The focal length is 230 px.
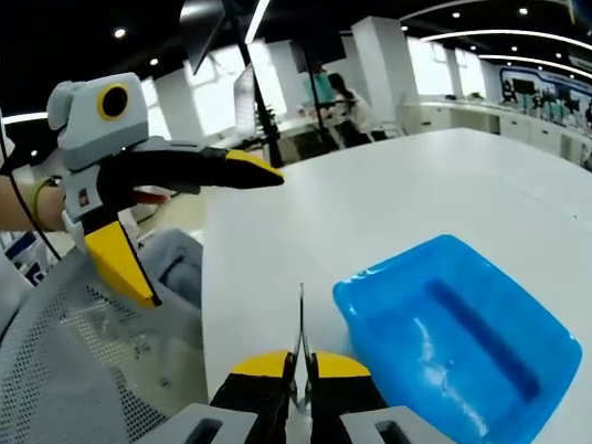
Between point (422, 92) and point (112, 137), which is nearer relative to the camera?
point (112, 137)

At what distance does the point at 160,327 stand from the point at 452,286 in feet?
0.926

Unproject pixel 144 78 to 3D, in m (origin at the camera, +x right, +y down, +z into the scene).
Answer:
(-2.668, -2.588, 2.896)

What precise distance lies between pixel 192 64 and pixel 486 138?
1.279m

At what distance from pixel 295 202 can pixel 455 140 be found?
649 mm

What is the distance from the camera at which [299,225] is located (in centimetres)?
36.4

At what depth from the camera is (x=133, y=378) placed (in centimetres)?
12.3

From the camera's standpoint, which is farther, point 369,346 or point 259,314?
point 259,314

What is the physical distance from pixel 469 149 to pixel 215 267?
74.3cm

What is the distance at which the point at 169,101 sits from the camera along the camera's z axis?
324.1 centimetres

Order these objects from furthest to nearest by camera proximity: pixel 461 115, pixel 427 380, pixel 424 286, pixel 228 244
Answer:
pixel 461 115, pixel 228 244, pixel 424 286, pixel 427 380

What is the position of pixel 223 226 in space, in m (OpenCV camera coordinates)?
(-0.137, 0.009, 0.429)

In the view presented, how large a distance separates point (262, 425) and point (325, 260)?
9.23 inches

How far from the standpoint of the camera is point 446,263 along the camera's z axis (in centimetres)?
17.4

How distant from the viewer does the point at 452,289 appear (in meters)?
0.171

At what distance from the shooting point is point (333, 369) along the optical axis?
0.079 m

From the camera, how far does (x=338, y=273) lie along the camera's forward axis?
0.817 feet

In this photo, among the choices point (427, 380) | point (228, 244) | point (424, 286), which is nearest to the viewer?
point (427, 380)

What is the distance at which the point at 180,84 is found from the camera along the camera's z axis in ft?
10.424

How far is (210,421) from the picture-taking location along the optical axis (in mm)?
42

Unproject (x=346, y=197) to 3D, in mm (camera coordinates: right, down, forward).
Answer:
(91, -46, 418)

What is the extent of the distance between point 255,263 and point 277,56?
171.49 inches

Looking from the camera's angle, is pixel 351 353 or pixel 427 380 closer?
pixel 427 380
